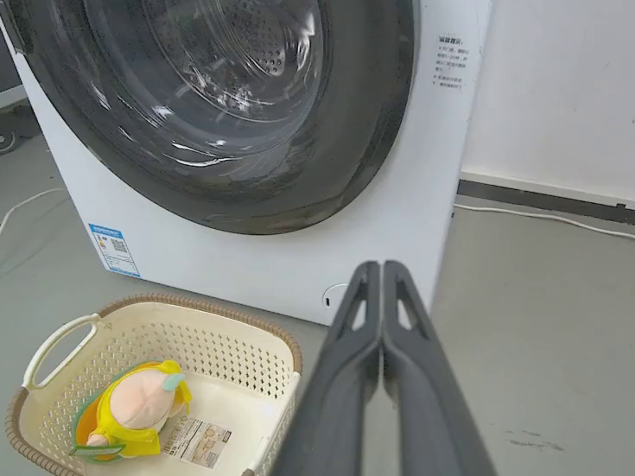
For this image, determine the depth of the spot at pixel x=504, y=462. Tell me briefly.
Looking through the camera, the spot at pixel x=504, y=462 is about 54.9 cm away.
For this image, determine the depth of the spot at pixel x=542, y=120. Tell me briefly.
Looking through the camera, the spot at pixel x=542, y=120 is about 89.5 cm away.
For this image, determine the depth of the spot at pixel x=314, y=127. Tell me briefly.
Looking through the camera, the spot at pixel x=314, y=127 is about 46.2 cm away.
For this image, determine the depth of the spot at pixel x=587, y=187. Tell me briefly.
Looking through the camera, the spot at pixel x=587, y=187 is about 93.8 cm away.
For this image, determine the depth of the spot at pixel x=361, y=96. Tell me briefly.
Looking through the camera, the spot at pixel x=361, y=96 is about 41.2 cm away.
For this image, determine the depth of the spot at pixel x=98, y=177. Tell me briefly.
Looking through the camera, the spot at pixel x=98, y=177 is about 69.3 cm away.
